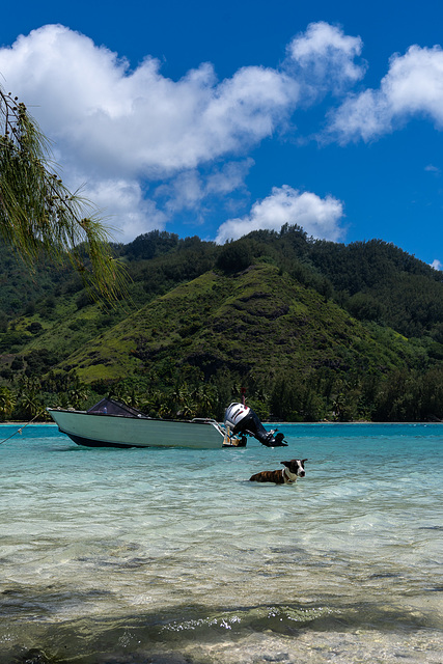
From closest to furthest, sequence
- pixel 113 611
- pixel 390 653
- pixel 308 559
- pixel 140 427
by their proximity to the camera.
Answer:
pixel 390 653 → pixel 113 611 → pixel 308 559 → pixel 140 427

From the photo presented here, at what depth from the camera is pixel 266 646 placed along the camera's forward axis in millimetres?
3102

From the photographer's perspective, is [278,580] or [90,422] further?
[90,422]

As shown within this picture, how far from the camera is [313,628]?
11.2ft

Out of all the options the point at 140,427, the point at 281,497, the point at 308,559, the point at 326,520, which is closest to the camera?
the point at 308,559

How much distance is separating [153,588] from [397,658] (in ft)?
8.19

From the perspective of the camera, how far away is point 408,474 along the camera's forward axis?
1697 cm

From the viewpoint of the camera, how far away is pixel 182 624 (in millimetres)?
3520

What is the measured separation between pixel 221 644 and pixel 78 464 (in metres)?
19.3

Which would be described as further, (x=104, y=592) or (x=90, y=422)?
(x=90, y=422)

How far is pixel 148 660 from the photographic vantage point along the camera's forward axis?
288 centimetres

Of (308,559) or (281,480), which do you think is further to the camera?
(281,480)

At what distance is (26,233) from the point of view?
4410 millimetres

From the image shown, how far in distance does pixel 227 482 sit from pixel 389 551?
8272 mm

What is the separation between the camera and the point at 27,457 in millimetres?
26141

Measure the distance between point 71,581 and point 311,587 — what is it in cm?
229

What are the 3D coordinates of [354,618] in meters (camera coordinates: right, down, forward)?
(0.91, 1.96, 3.64)

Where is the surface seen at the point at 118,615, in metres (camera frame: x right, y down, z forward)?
(-0.74, 2.05, 3.86)

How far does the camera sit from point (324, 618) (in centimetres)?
362

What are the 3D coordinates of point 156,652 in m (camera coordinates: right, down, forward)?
(-0.37, 1.80, 3.01)

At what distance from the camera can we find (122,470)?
61.0ft

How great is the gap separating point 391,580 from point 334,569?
0.73 m

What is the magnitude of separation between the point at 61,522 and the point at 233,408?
12.4ft
